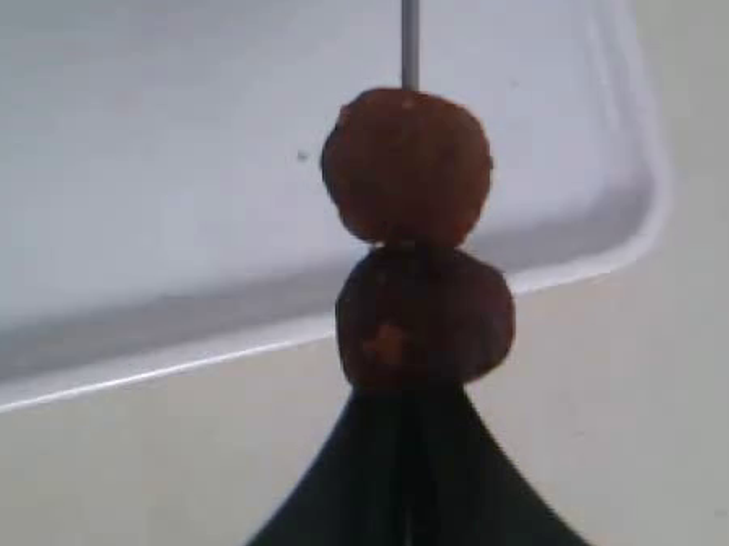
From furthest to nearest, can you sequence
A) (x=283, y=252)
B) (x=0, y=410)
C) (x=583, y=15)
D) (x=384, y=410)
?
1. (x=583, y=15)
2. (x=283, y=252)
3. (x=0, y=410)
4. (x=384, y=410)

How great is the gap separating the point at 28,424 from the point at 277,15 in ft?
0.408

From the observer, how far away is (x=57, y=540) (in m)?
0.197

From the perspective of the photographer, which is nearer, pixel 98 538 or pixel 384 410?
pixel 384 410

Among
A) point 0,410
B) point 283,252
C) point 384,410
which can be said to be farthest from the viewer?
point 283,252

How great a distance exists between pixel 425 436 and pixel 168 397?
0.123m

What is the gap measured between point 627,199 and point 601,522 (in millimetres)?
94

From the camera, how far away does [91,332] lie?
203mm

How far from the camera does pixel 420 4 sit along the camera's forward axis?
235 millimetres

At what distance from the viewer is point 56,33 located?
210mm

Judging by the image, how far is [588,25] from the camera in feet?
0.807

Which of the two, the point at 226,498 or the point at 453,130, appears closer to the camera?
the point at 453,130

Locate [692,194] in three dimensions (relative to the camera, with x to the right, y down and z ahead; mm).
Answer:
(105, -25, 252)

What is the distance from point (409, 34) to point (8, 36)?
0.107 m

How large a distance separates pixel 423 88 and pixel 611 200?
6.6 centimetres

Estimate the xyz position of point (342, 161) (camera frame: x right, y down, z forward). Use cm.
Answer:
(-0.3, -1.5, 10.7)

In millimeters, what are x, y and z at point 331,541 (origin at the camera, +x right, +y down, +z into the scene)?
(-3, 25, 77)

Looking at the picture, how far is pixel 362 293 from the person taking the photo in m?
0.106

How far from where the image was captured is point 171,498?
20.5 centimetres

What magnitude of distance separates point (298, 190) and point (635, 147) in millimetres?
104

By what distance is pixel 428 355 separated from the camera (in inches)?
4.06

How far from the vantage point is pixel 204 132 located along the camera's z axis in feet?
0.706

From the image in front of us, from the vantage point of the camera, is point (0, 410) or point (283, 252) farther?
point (283, 252)
